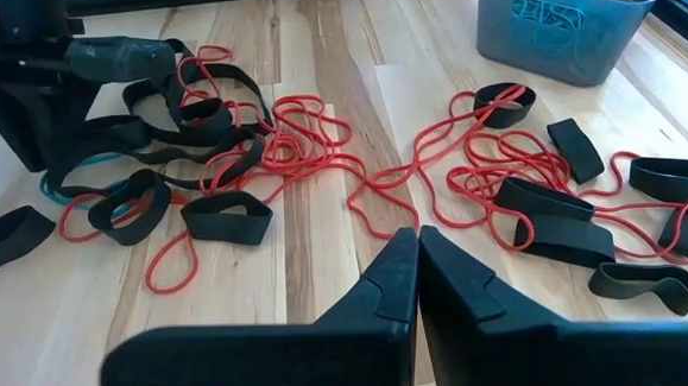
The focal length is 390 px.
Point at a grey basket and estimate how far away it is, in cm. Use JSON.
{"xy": [555, 30], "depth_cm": 31.9}
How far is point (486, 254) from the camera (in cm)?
23.8
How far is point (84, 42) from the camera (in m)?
0.218
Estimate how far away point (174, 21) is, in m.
0.436
